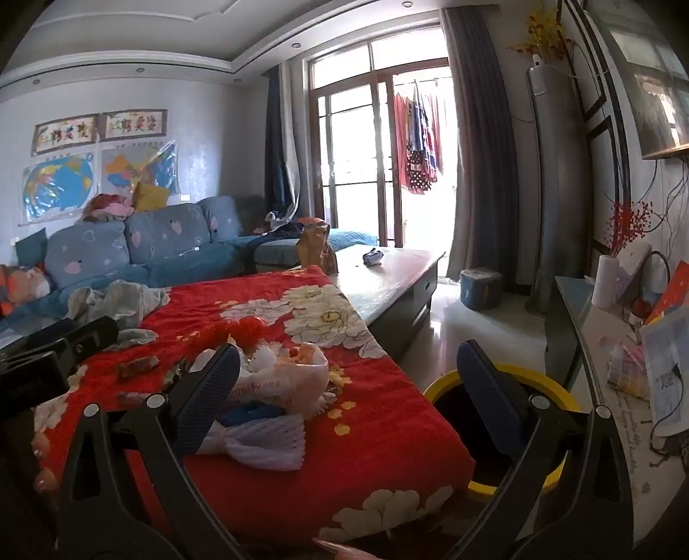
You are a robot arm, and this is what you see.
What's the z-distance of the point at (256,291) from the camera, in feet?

2.3

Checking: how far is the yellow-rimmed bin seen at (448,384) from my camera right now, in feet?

1.3

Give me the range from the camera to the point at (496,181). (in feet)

5.6

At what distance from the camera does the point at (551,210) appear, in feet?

4.4

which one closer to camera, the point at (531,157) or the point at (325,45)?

point at (531,157)

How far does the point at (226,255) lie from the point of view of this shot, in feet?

7.2

